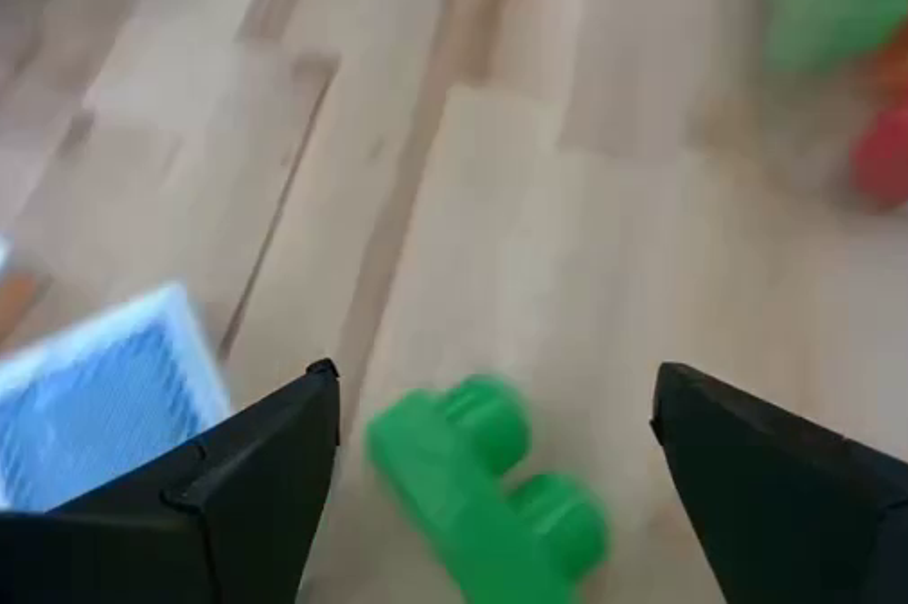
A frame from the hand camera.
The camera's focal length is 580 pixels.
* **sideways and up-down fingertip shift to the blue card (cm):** left 10.7; down 2.8
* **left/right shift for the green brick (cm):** left 0.3
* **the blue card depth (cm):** 15.9
